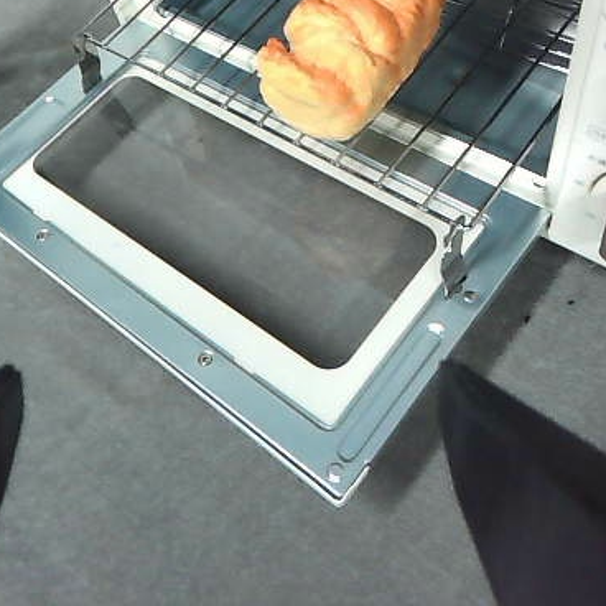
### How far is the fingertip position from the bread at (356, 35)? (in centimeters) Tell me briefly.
23.3 centimetres, roughly.

